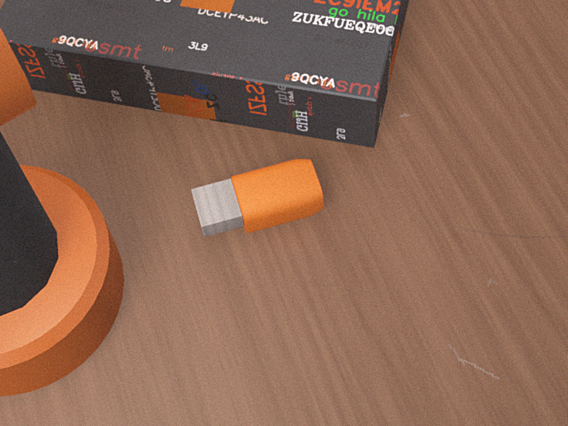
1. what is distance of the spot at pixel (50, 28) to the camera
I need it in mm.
Approximately 407 millimeters.
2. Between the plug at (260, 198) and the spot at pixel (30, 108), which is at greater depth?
The plug at (260, 198).
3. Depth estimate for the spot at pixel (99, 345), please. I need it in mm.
Approximately 363 millimeters.
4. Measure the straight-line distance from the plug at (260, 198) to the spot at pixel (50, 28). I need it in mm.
Approximately 125 millimeters.
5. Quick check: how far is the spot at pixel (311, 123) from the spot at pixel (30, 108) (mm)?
Approximately 161 millimeters.
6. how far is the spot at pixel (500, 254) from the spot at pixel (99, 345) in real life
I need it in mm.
Approximately 167 millimeters.
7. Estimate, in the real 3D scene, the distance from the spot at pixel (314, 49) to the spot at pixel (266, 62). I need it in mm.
Approximately 21 millimeters.
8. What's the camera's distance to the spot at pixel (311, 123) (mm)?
Approximately 403 millimeters.
